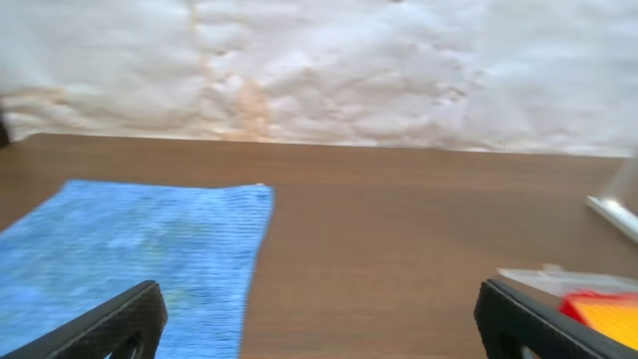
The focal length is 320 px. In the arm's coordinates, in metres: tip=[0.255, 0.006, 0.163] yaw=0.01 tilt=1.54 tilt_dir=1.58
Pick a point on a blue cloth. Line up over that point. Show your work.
Blue cloth: at (116, 234)
Spot straight below the gripper: below the image
Gap right in the image ≈ -0.234 m
Gap up in the image ≈ 0.212 m
Image right, in the arm's axes = (cos(yaw), sin(yaw)) = (cos(0.01), sin(0.01)) = (1.000, 0.010)
Image up, in the arm's axes = (-sin(yaw), cos(yaw)) = (-0.010, 1.000)
Move = gap right × image right + gap up × image up = -0.234 × (1.000, 0.010) + 0.212 × (-0.010, 1.000) = (-0.236, 0.210) m
Target = tip + move = (0.255, 0.006) + (-0.236, 0.210) = (0.019, 0.216) m
Distance to move = √((-0.236)² + 0.210²) = 0.316 m
Already lined up (within 0.02 m)? 0.316 ≥ 0.02, so no
